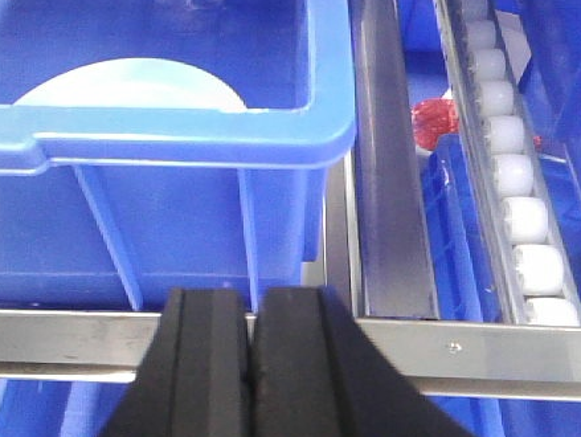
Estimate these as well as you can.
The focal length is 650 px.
For this image, determine the depth of pixel (310,427).
(a) 14.1 centimetres
(b) 8.4 centimetres
Answer: b
What's the camera depth reading for pixel (68,80)?
(a) 22.4 centimetres
(b) 43.9 centimetres
Answer: b
Which is the more distant of pixel (432,384) and pixel (207,29)?
(a) pixel (432,384)
(b) pixel (207,29)
Answer: b
Report the depth value at pixel (375,285).
(a) 75.2 centimetres
(b) 36.8 centimetres
Answer: b
Less than 20 centimetres from the camera: is that where pixel (41,97) is?
(a) Yes
(b) No
Answer: b
